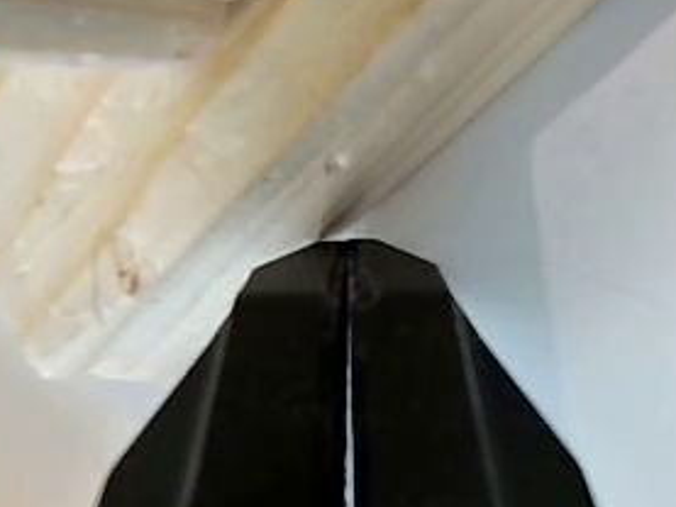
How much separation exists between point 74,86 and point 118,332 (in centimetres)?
3.1

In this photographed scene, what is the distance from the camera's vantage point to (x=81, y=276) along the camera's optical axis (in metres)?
0.093

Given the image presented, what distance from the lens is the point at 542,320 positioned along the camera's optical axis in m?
0.092

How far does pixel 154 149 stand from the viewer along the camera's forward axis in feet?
0.278

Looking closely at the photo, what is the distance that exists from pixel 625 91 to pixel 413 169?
0.090 ft

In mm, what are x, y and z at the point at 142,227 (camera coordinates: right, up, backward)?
(-23, 3, -87)

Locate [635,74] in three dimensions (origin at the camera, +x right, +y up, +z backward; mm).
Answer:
(35, 21, -86)

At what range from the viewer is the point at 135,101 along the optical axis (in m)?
0.086

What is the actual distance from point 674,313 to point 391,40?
0.152ft

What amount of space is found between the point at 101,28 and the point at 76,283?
0.125ft

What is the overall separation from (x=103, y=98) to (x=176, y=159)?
0.014 metres

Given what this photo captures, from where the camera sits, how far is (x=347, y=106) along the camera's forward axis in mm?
74

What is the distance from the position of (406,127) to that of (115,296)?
0.041 metres

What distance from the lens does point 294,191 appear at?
0.083 metres

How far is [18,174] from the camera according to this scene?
0.100 meters

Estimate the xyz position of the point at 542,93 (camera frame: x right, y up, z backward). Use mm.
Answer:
(25, 20, -91)

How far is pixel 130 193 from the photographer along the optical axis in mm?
87

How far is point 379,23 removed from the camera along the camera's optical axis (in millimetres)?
69
